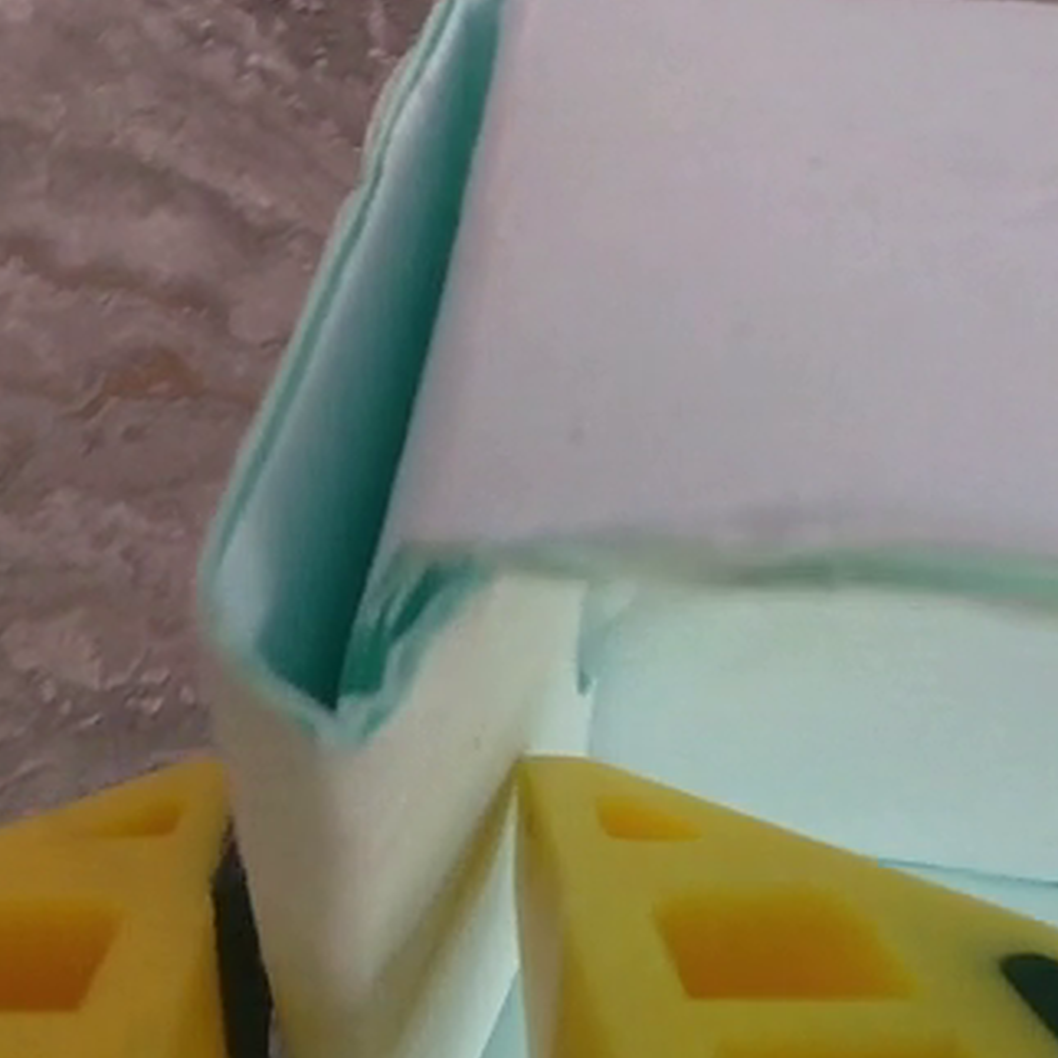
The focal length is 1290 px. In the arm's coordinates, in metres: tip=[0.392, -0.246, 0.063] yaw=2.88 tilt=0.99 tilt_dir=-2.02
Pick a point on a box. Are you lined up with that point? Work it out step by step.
Box: at (912, 263)
Going straight down, the gripper lands at: (387, 829)
Error right in the picture ≈ 0.015 m
Error up in the picture ≈ 0.022 m
Picture right, in the arm's axes = (cos(yaw), sin(yaw)) = (cos(2.88), sin(2.88)) = (-0.966, 0.259)
Picture up, in the arm's axes = (-sin(yaw), cos(yaw)) = (-0.259, -0.966)
Move = error right × picture right + error up × picture up = 0.015 × (-0.966, 0.259) + 0.022 × (-0.259, -0.966) = (-0.020, -0.017) m
Goal = tip + move = (0.392, -0.246) + (-0.020, -0.017) = (0.372, -0.263) m
Distance to move = √((-0.020)² + (-0.017)²) = 0.026 m
Lined up (within 0.02 m)? 0.026 ≥ 0.02, so no
